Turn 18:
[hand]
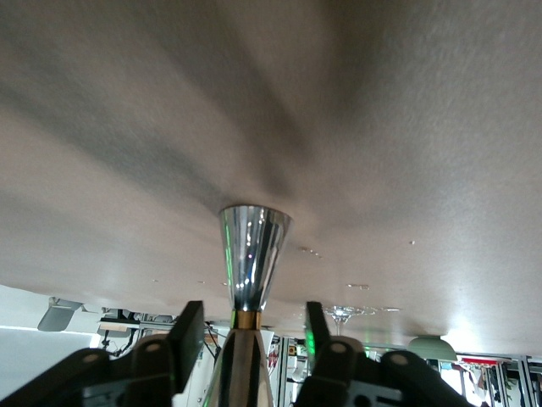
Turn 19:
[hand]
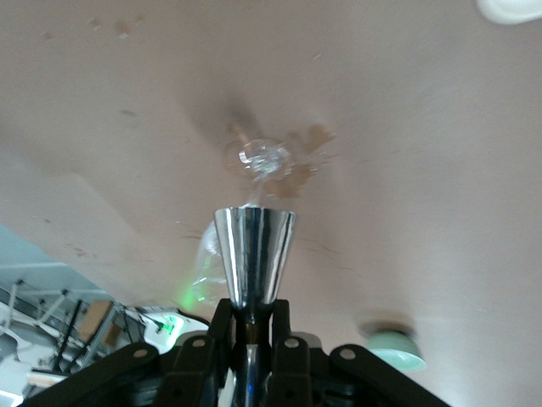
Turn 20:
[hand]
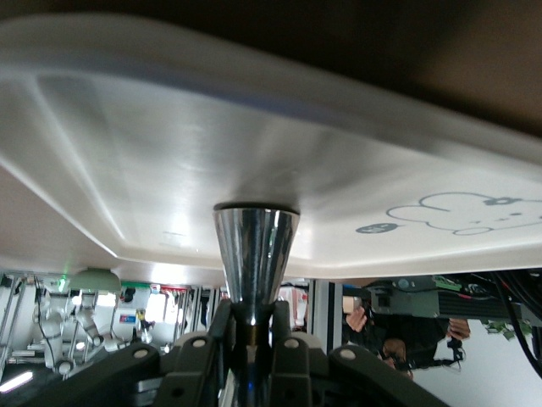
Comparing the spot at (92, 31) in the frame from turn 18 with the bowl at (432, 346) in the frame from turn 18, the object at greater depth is the bowl at (432, 346) in the frame from turn 18.
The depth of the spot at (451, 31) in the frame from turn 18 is 0.067 m.
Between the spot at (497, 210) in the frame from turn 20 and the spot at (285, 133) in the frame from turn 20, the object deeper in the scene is the spot at (497, 210) in the frame from turn 20.
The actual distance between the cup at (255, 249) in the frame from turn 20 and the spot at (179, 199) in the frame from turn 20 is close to 0.038 m.
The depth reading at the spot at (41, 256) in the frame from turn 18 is 0.325 m.
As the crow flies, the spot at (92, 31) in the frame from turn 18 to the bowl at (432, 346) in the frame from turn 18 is 1.032 m.
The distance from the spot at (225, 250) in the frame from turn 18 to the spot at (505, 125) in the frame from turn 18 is 0.133 m.
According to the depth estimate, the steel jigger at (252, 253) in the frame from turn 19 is 0.142 m from the camera.
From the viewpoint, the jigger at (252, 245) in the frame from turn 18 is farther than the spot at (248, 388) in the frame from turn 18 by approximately 0.025 m.
